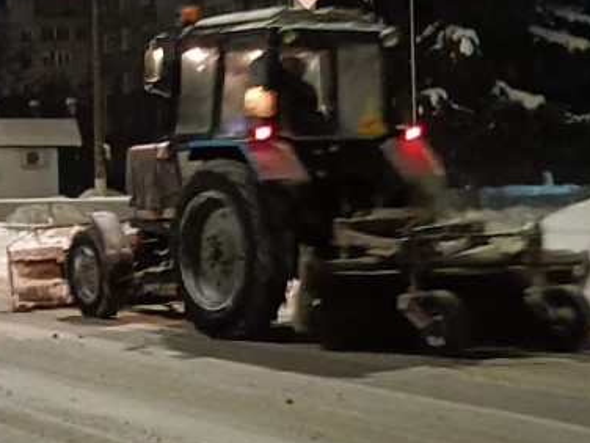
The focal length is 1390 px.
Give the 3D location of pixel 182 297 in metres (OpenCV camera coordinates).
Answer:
(-1.07, 0.73, 13.24)

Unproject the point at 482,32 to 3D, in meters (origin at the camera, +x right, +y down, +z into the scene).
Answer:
(3.81, -3.87, 29.09)

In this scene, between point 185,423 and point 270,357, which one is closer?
point 185,423

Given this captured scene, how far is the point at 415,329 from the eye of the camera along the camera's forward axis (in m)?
12.4

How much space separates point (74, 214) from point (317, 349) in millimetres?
23640

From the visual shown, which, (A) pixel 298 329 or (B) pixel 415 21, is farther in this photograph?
(B) pixel 415 21

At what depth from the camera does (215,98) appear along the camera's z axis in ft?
42.8

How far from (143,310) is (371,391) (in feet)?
19.0

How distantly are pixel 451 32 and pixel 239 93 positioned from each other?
16.3 m

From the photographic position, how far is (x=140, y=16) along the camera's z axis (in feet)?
251

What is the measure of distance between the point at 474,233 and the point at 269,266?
69.5 inches

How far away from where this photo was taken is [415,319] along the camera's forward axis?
1115 centimetres

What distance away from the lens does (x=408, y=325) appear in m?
12.7

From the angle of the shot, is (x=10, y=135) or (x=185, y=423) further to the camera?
(x=10, y=135)

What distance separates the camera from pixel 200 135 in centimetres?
1323

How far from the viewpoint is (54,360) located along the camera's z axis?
11.6 metres

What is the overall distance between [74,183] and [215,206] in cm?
4411

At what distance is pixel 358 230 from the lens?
38.9ft

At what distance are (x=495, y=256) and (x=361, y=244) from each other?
107cm

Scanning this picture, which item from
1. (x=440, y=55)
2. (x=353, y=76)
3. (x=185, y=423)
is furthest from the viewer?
(x=440, y=55)

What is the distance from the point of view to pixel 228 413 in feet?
30.0

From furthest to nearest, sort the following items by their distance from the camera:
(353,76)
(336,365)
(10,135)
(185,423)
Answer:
(10,135) > (353,76) > (336,365) > (185,423)

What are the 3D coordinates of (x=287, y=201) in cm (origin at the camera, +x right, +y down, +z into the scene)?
(-7, -17, 1217)
